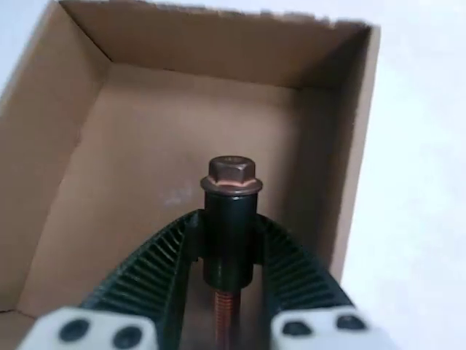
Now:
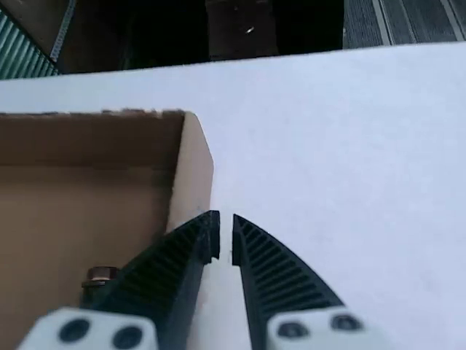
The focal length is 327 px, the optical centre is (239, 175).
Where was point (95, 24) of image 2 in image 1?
out of view
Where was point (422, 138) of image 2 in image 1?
out of view
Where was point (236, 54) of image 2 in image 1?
out of view
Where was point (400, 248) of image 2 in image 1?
out of view
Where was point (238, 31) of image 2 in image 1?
out of view
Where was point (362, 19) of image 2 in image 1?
out of view
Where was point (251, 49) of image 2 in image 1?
out of view
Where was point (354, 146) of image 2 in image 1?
out of view
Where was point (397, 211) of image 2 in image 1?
out of view
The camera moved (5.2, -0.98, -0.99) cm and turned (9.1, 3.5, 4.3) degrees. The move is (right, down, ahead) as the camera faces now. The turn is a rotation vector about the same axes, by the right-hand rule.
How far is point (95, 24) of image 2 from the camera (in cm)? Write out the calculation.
In image 1: out of view, so can't triangulate
Depth ≈ 108.6 cm
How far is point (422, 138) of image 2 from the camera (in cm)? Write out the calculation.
In image 1: out of view, so can't triangulate
Depth ≈ 18.3 cm
